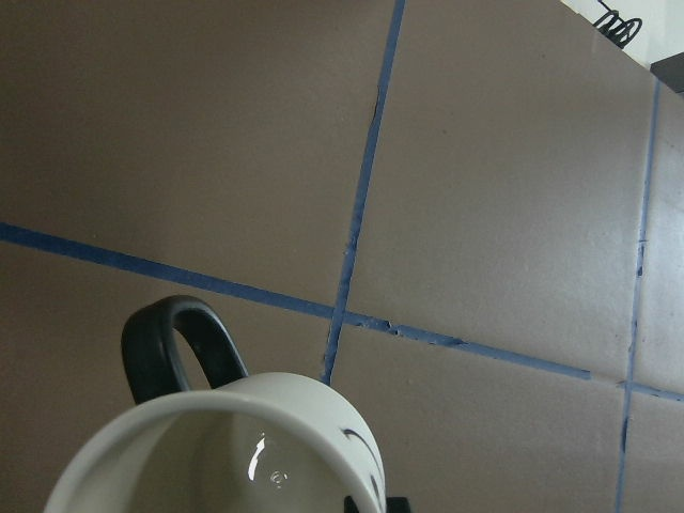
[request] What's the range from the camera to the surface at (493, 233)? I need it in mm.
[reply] about 477 mm
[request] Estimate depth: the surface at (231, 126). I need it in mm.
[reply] about 353 mm
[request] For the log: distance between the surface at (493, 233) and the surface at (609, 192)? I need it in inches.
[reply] about 7.8 in
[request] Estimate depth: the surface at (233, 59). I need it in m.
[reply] about 0.356 m
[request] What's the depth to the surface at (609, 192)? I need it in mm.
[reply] about 573 mm
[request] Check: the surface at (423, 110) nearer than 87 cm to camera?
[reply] yes
